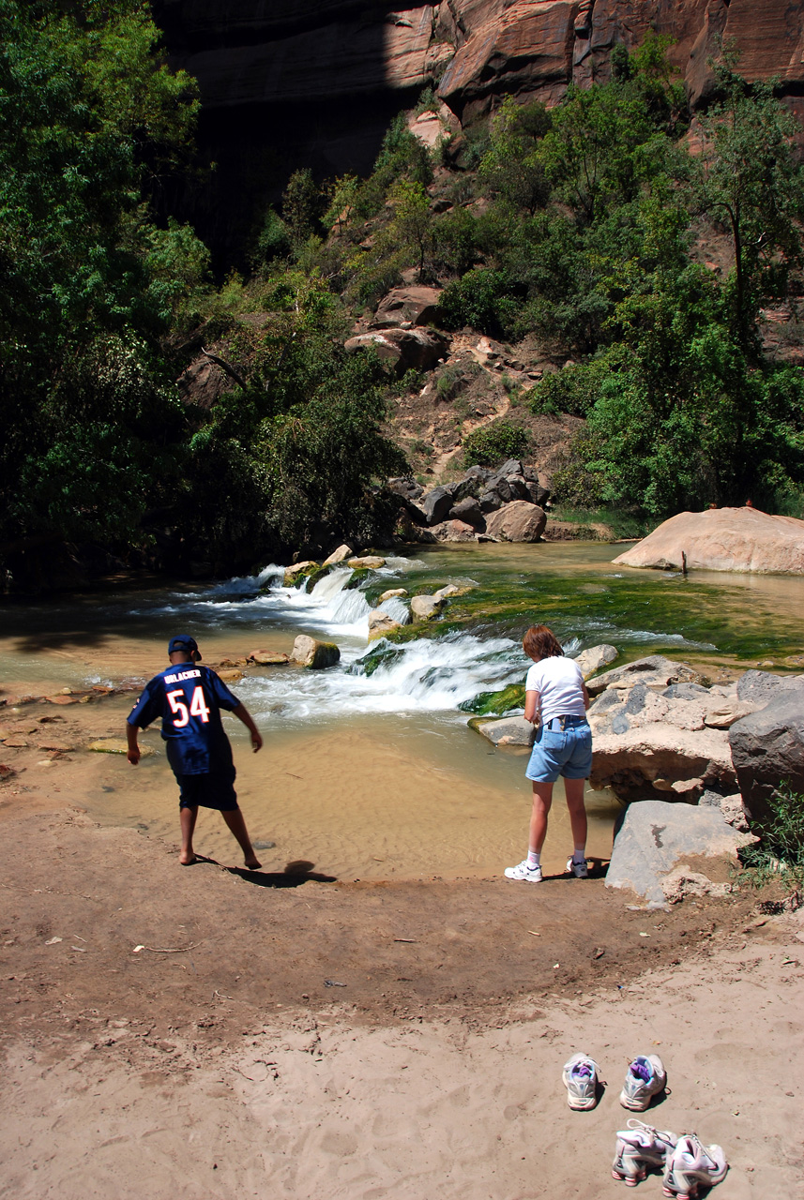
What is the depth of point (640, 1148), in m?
2.672
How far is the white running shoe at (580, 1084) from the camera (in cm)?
297.5
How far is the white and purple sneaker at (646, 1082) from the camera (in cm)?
293.6
